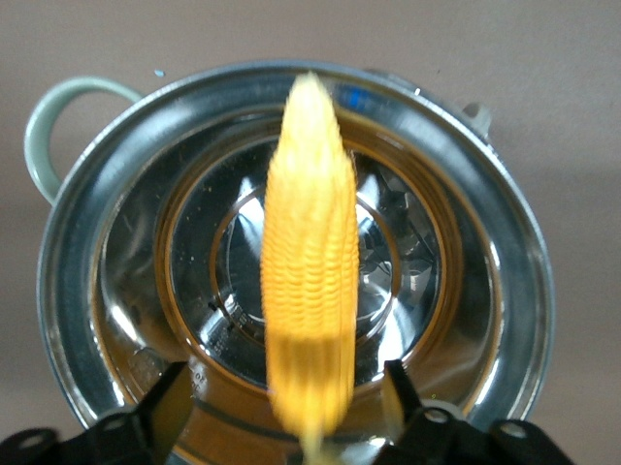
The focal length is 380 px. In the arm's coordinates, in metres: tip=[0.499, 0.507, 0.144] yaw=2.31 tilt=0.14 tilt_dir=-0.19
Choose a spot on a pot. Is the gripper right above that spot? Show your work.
Pot: at (147, 285)
Going straight down, the gripper lands at: (293, 353)
Offset right in the picture ~ -0.096 m
Offset up in the picture ~ 0.017 m
Picture right, in the arm's axes = (cos(yaw), sin(yaw)) = (cos(2.31), sin(2.31)) = (-0.674, 0.739)
Picture up, in the arm's axes = (-sin(yaw), cos(yaw)) = (-0.739, -0.674)
Move = offset right * picture right + offset up * picture up = -0.096 * (-0.674, 0.739) + 0.017 * (-0.739, -0.674) = (0.052, -0.082) m
Target = tip + move = (0.499, 0.507) + (0.052, -0.082) = (0.551, 0.425) m
Length of the move = sqrt(0.052**2 + (-0.082)**2) = 0.097 m
Lined up (within 0.02 m)? 0.097 >= 0.02, so no
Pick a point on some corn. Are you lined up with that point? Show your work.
Corn: at (309, 254)
Going straight down, the gripper lands at: (293, 353)
Offset right in the picture ~ 0.008 m
Offset up in the picture ~ 0.050 m
Picture right, in the arm's axes = (cos(yaw), sin(yaw)) = (cos(2.31), sin(2.31)) = (-0.674, 0.739)
Picture up, in the arm's axes = (-sin(yaw), cos(yaw)) = (-0.739, -0.674)
Move = offset right * picture right + offset up * picture up = 0.008 * (-0.674, 0.739) + 0.050 * (-0.739, -0.674) = (-0.042, -0.028) m
Target = tip + move = (0.499, 0.507) + (-0.042, -0.028) = (0.457, 0.479) m
Length of the move = sqrt((-0.042)**2 + (-0.028)**2) = 0.050 m
Lined up (within 0.02 m)? 0.050 >= 0.02, so no
